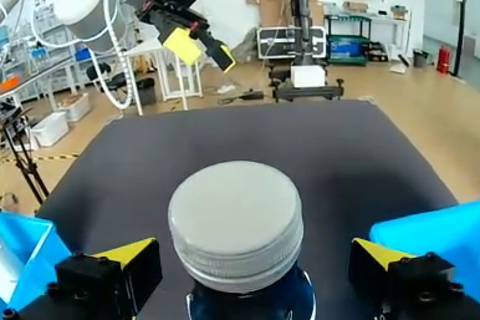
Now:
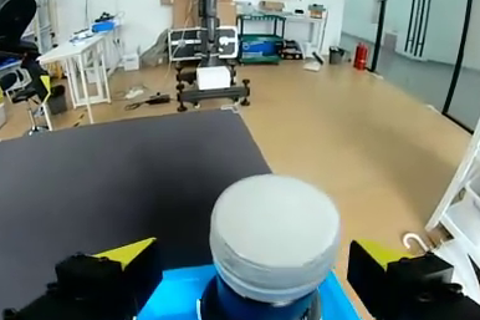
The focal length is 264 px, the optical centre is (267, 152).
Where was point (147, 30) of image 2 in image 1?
[230, 28]
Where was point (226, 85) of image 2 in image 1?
[321, 84]
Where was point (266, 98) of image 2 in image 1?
[355, 99]
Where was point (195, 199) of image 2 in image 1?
[367, 175]
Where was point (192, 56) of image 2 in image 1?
[284, 55]
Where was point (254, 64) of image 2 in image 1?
[342, 64]
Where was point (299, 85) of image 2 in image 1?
[385, 87]
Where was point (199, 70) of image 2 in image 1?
[293, 68]
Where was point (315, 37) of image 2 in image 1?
[399, 39]
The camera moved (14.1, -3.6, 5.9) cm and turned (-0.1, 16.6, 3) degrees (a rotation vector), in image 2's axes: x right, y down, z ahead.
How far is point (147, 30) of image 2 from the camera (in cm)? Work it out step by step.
In image 1: (230, 28)
Lens distortion: too large to triangulate
Depth ≈ 337.9 cm
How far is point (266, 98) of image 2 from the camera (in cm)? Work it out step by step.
In image 1: (355, 99)
Lens distortion: too large to triangulate
Depth ≈ 264.3 cm
